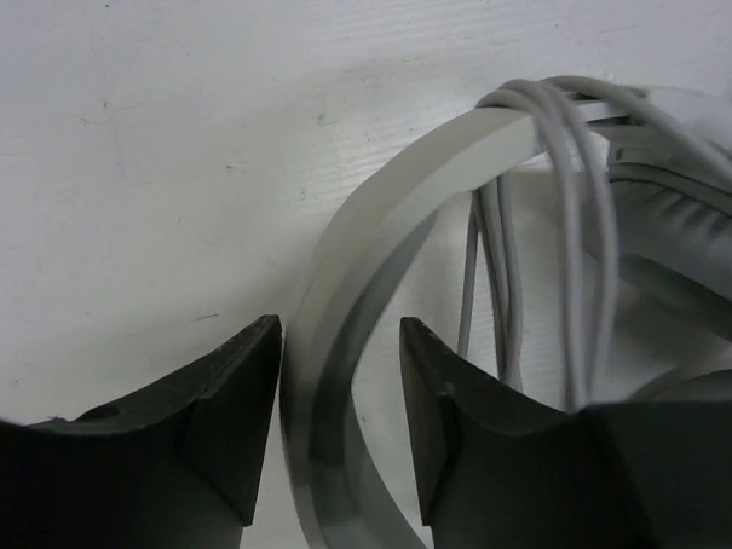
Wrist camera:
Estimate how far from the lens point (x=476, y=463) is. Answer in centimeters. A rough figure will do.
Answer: 6 cm.
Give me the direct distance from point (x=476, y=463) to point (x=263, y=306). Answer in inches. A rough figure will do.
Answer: That's roughly 6 in.
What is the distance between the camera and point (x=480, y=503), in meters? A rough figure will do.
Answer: About 0.06 m from the camera.
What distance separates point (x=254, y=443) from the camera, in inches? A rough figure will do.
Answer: That's 5 in.
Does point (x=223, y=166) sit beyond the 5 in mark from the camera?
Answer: Yes.
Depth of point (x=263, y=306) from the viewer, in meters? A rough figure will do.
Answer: Looks like 0.21 m.
